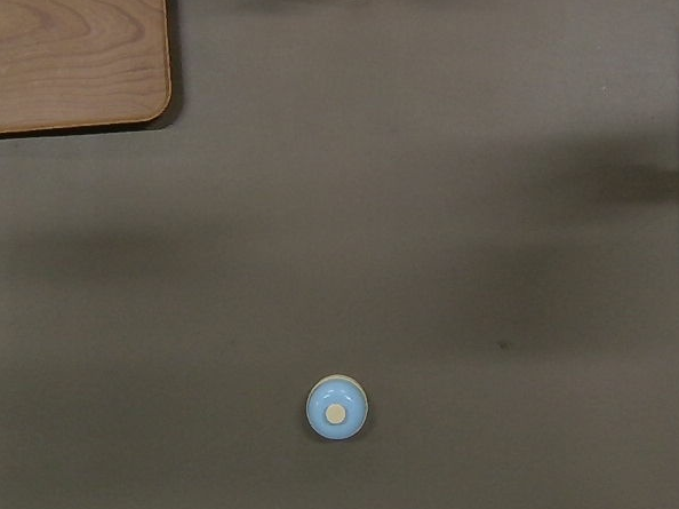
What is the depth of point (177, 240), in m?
0.85
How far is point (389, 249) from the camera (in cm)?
84.3
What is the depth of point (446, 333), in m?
0.84
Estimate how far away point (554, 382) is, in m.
0.84
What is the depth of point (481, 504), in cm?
81.9
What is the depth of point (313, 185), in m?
0.85
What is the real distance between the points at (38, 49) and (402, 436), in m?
0.57
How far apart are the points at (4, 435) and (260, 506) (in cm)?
27.6
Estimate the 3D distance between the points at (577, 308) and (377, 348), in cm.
22.0
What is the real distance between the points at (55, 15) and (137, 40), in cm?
9.4
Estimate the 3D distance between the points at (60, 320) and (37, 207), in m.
0.12
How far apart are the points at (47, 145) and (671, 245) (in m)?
0.68
